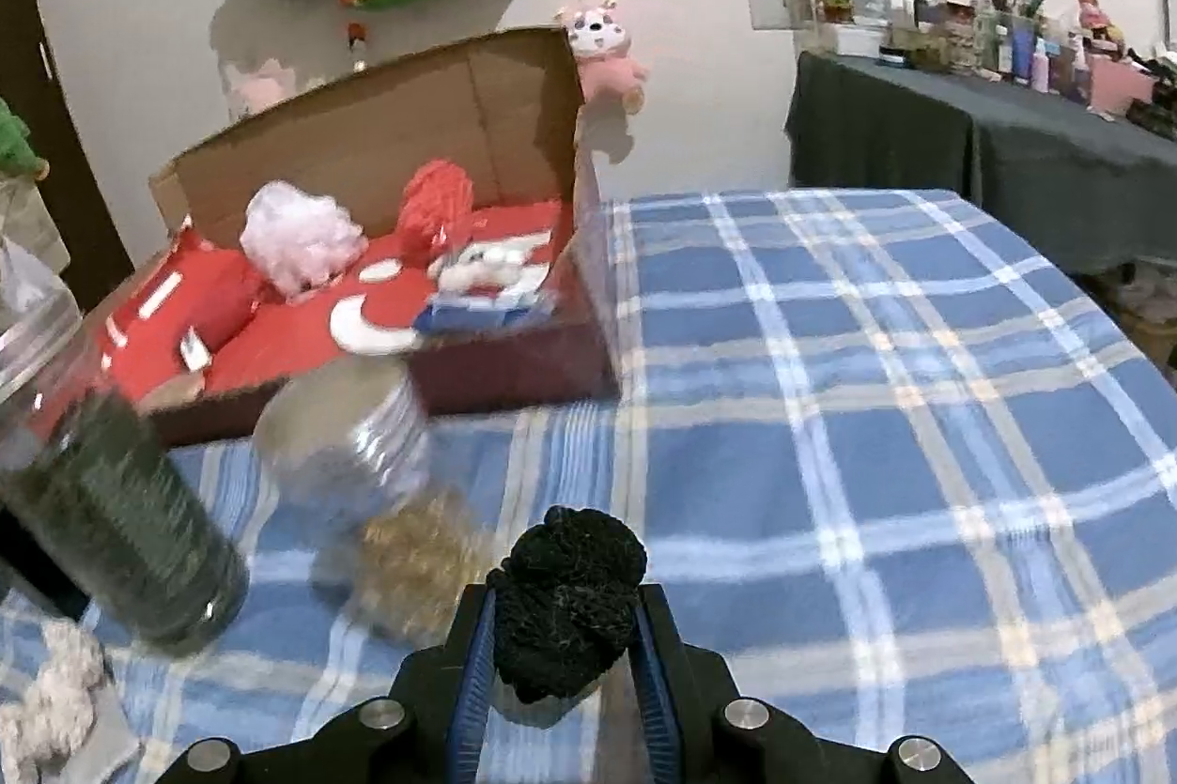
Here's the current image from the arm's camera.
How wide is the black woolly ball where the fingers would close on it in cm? I'd say 2.9 centimetres.
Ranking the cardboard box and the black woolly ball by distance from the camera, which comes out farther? It would be the cardboard box.
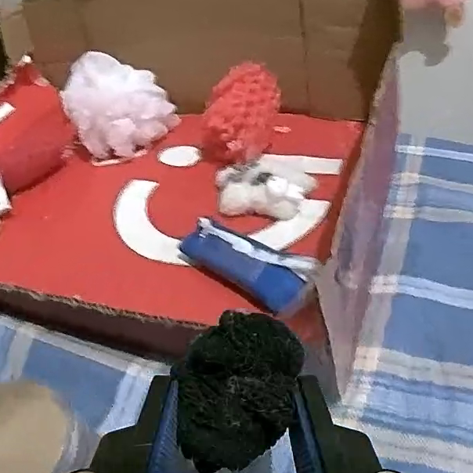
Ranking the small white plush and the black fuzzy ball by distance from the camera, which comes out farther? It would be the small white plush.
